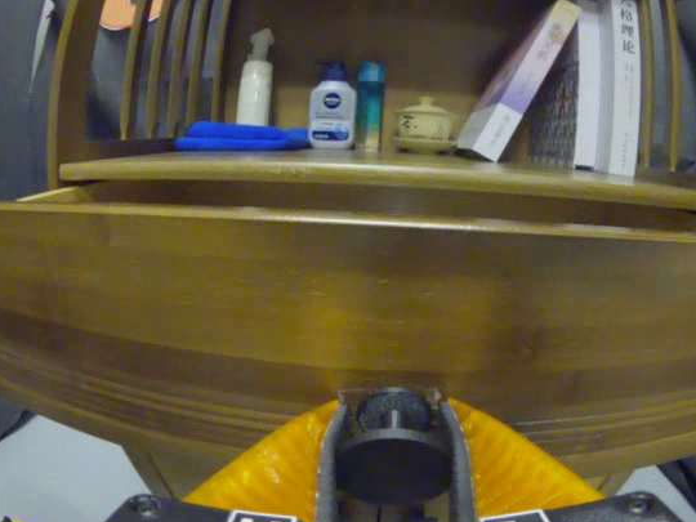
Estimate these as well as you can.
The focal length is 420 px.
1. please estimate depth for the teal bottle seen at 370,105
In cm, please.
54 cm.
2. Along the viewing direction, how far away is the small lidded pot seen at 424,124? In cm, please.
48 cm.
3. is the wooden countertop seen at 285,170 further away than 60 cm from cam
Write 1 for yes and 0 for no.
0
